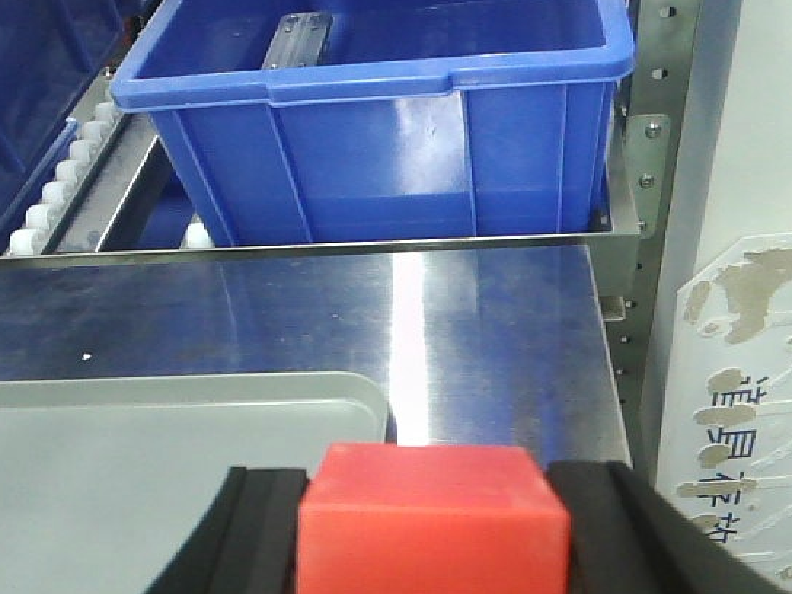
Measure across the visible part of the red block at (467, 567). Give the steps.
Real size ≈ 3.4 cm
Edges: (296, 567), (569, 567)
Size in pixels = 569 - 296 = 273 px
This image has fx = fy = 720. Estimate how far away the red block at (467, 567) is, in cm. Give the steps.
Distance from the camera = focal length * real size / size in pixels = 720 * 3.4 / 273 = 9.0 cm
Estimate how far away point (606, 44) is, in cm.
46.4
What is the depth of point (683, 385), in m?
0.918
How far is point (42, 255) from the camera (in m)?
0.601
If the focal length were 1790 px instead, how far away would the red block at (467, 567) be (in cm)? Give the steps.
Distance from the camera = focal length * real size / size in pixels = 1790 * 3.4 / 273 = 22.3 cm
